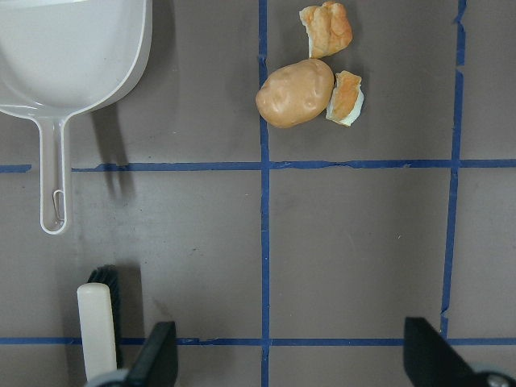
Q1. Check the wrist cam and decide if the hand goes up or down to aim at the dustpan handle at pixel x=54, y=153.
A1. Up.

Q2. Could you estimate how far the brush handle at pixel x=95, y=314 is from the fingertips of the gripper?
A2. ~368 mm.

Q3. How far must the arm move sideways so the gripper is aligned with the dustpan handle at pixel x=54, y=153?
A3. Left 235 mm.

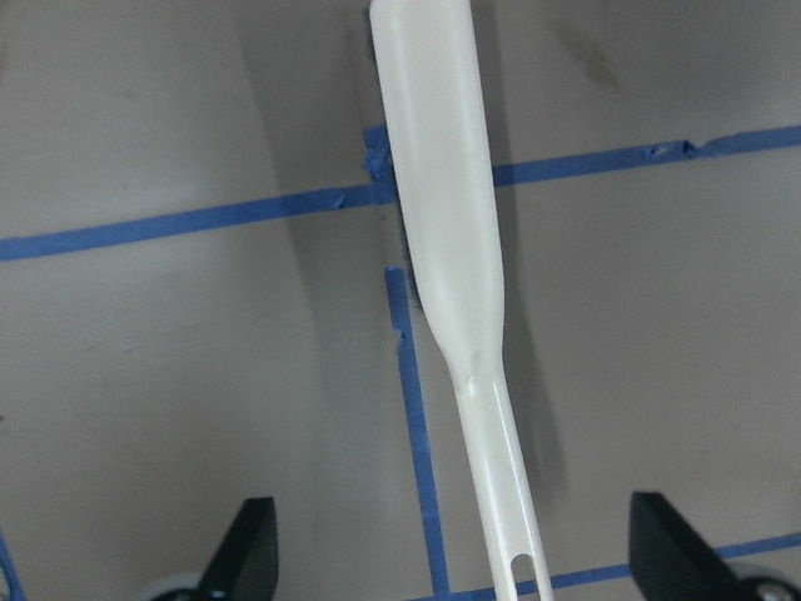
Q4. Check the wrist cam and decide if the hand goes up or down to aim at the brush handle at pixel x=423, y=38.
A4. Up.

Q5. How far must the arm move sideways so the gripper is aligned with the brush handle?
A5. Left 6 mm.

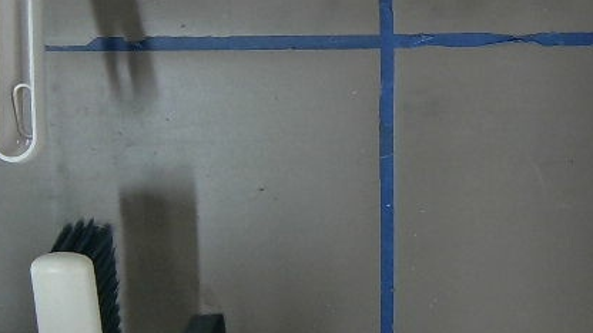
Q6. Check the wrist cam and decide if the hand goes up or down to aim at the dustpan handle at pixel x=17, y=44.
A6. Up.

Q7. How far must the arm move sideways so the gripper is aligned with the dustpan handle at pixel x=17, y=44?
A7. Left 231 mm.

